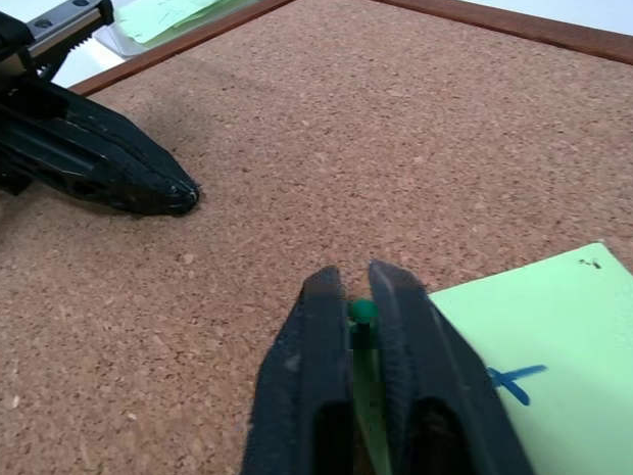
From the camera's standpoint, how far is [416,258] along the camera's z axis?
11.4cm

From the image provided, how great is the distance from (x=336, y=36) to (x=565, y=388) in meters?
0.203

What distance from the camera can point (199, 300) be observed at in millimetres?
117

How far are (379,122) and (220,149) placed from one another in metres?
0.066

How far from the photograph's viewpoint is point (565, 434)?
0.080m

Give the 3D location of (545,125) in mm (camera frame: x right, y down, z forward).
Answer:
(82, -40, 143)

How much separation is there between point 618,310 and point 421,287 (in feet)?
0.166

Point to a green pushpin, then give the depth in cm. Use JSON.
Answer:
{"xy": [363, 314], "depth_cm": 8.8}

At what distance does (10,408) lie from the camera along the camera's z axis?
0.343 feet

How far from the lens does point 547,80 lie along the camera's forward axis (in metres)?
0.160

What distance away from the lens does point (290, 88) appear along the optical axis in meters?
0.191

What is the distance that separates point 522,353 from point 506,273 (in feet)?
0.074

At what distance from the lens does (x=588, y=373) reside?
0.285ft

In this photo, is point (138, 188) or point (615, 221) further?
point (138, 188)

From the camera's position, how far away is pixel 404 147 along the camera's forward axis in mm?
147

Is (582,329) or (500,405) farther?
(582,329)

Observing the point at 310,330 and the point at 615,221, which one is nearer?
the point at 310,330

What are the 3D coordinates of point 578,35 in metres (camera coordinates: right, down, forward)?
(0.116, -0.090, 0.176)

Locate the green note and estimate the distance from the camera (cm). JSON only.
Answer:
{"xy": [524, 368], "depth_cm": 9.0}
